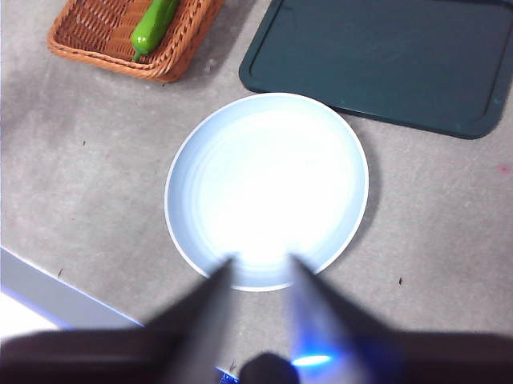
right or left: where does the dark green tray at x=425, y=64 have to go to get to the plate at x=268, y=183?
A. right
B. left
=> B
To reach the plate at x=268, y=183, does the wicker basket at x=90, y=32 need to go left or right, judging by the image?
A. right
B. left
=> A
In the photo, does the plate at x=268, y=183 lie right or left of the pepper?
A. right
B. left
=> A
Is the plate at x=268, y=183 broader than 10 cm?
A. Yes
B. No
=> A
Which vertical direction in the frame gets the plate at x=268, y=183 over to the dark green tray at x=425, y=64?
A. up
B. down
=> A
